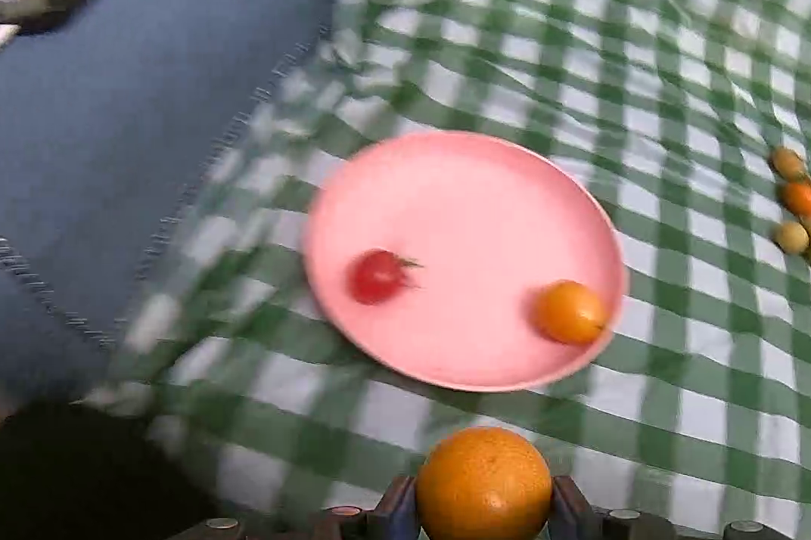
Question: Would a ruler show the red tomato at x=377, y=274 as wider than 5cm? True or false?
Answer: False

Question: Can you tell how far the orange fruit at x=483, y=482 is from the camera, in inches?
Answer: 5.1in

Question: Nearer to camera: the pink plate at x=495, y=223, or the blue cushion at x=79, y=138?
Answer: The blue cushion

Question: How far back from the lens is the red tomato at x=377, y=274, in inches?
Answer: 12.4in

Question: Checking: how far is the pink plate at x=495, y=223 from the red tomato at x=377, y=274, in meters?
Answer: 0.101m

